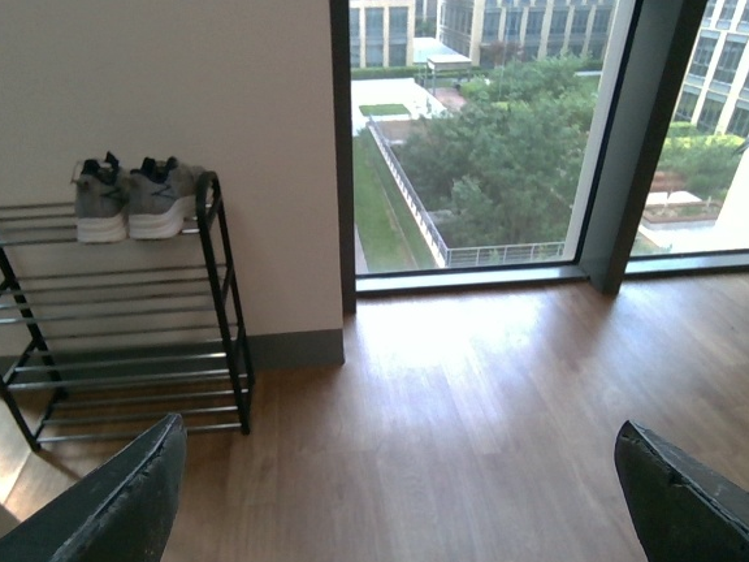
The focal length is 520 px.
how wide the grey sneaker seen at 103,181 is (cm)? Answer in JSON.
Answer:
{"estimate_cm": 7.7}
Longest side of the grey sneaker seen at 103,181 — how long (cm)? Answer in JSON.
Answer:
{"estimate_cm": 13.3}
